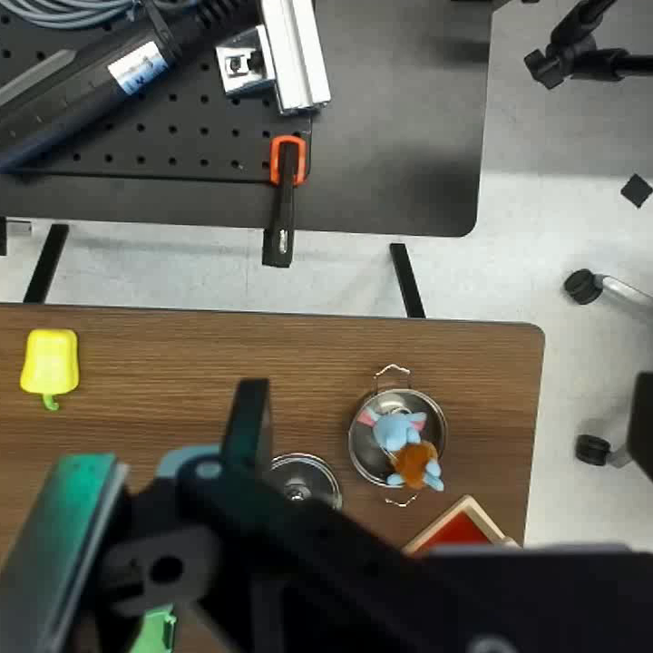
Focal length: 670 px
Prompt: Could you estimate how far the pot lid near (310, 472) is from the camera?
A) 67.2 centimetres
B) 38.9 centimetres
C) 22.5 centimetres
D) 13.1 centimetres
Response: A)

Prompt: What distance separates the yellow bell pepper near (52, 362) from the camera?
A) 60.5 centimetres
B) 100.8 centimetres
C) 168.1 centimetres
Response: A)

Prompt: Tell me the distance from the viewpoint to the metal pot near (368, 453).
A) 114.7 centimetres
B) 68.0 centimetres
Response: B)

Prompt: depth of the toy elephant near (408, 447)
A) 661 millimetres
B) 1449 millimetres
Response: A)

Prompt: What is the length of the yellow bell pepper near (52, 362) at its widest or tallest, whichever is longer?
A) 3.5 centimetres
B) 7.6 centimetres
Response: B)

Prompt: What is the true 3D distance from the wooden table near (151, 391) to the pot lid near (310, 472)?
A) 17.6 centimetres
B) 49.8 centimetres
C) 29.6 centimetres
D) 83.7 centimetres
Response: A)

